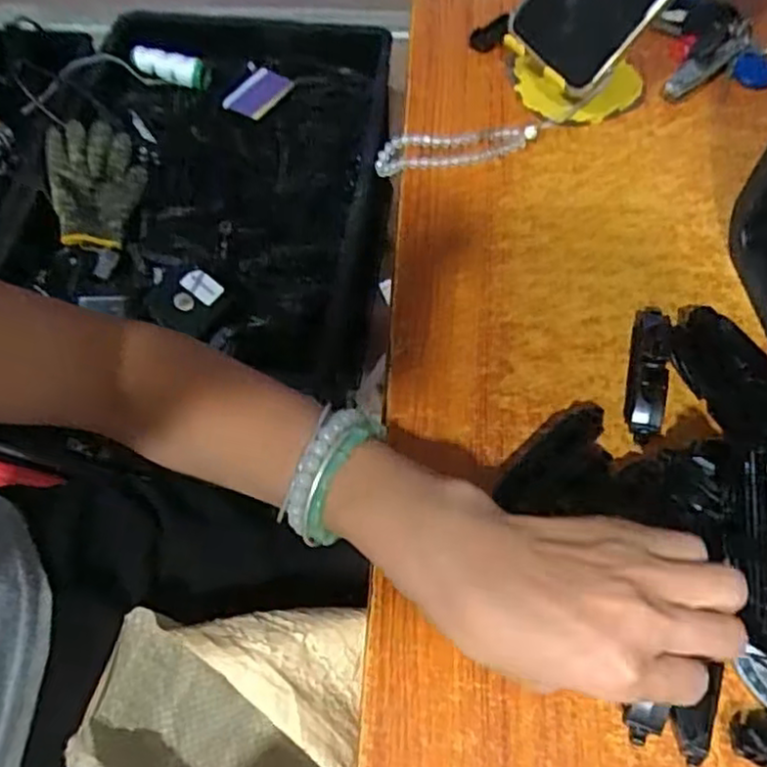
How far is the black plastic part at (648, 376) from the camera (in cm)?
38.5
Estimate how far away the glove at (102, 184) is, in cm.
89.7
